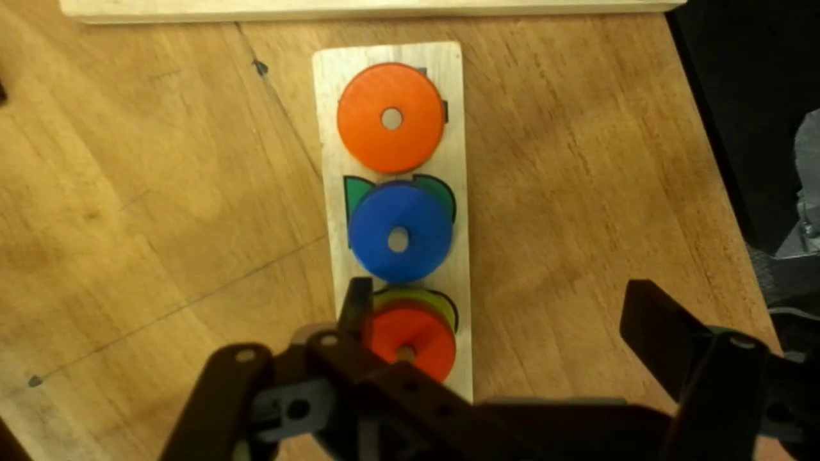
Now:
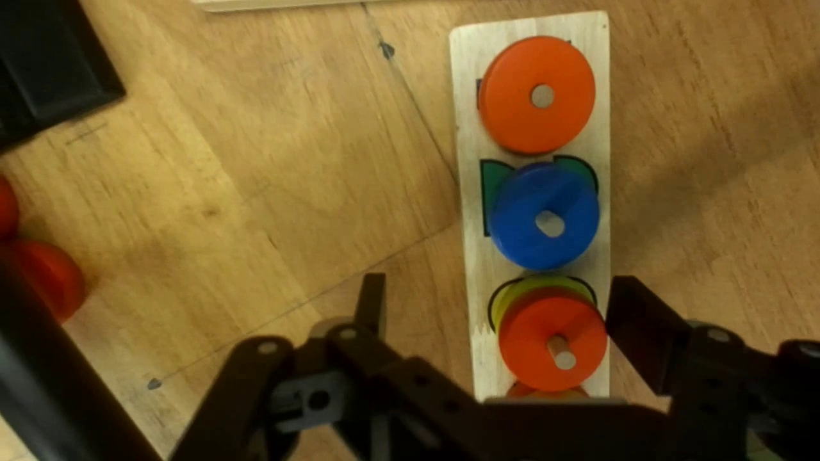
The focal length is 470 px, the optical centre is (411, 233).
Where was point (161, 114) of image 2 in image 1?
[42, 118]
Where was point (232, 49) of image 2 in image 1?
[111, 60]
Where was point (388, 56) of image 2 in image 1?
[262, 74]
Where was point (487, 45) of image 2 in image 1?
[347, 69]
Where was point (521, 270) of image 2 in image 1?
[383, 282]
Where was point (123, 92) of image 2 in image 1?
[4, 96]
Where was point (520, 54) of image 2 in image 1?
[371, 78]
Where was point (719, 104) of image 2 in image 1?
[575, 133]
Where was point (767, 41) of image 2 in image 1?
[618, 76]
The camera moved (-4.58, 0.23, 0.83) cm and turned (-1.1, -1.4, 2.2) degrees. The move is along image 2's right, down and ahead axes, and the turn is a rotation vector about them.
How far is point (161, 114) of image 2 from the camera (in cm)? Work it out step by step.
Same point in image 1: (42, 118)
Lens distortion: small
Corrected for the turn = (42, 118) rotated by (1.1, 1.4, -2.2) degrees = (54, 125)
Parallax in x = 54 - 161 = -107 px
Pixels from centre = 54 - 411 = -357 px
Depth = (focal length · move right - pixels from centre · move ahead) / parallax = (470 · (-4.58) - (-357) · 0.83) / (-107) = (-2152.6 - (-296.31)) / (-107) = -1856.29 / (-107) = 17.3 cm
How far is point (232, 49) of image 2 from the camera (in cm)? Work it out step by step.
Same point in image 1: (111, 60)
Lens distortion: small
Corrected for the turn = (111, 60) rotated by (1.1, 1.4, -2.2) degrees = (118, 64)
Parallax in x = 118 - 232 = -114 px
Pixels from centre = 118 - 411 = -293 px
Depth = (focal length · move right - pixels from centre · move ahead) / parallax = (470 · (-4.58) - (-293) · 0.83) / (-114) = (-2152.6 - (-243.19)) / (-114) = -1909.41 / (-114) = 16.7 cm
